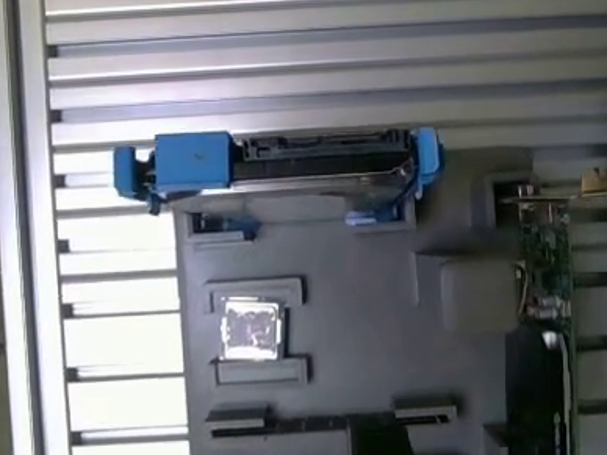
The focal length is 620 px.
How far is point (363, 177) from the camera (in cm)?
22.5
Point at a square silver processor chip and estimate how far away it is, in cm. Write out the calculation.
Pixel: (251, 321)
Opposite edges: (221, 329), (282, 329)
Span in the image = 282 - 221 = 61 px
Real span ≈ 3.5 cm
Depth = focal length * real span / span in the image = 620 * 3.5 / 61 = 35.6 cm
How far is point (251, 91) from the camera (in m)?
0.376
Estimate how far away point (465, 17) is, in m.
0.376
